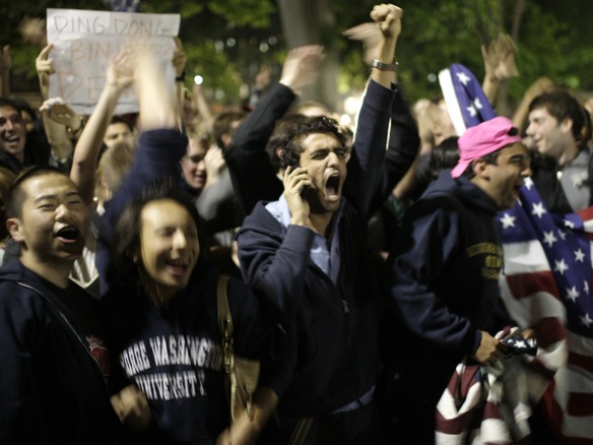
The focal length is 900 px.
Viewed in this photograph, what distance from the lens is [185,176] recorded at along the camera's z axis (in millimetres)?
6169

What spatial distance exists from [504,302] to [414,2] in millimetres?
20429

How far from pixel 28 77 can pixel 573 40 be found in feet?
62.9

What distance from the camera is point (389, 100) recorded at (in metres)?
4.46

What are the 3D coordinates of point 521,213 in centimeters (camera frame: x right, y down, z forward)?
(137, -5, 545)

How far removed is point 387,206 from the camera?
6063mm

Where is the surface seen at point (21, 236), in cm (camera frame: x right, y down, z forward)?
(-102, 5, 340)

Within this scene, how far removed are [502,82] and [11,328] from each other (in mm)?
4755

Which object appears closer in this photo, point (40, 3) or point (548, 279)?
point (548, 279)

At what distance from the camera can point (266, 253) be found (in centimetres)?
388

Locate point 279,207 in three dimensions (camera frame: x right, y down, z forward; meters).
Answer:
(-0.08, -0.07, 4.11)

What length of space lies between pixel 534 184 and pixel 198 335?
136 inches

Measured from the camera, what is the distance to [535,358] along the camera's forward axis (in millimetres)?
4497

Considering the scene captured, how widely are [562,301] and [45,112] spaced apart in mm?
3260

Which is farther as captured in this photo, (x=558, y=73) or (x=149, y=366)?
(x=558, y=73)

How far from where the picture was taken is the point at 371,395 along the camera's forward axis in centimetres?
422

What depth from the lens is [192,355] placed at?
130 inches

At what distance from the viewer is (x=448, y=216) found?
4.44 meters

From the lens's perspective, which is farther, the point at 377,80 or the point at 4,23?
the point at 4,23

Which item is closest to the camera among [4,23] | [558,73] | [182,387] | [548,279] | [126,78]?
[182,387]

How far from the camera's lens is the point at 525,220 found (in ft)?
17.8

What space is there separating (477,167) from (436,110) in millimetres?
2606

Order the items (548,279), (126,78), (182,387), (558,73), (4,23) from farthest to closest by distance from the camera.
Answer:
(558,73), (4,23), (548,279), (126,78), (182,387)
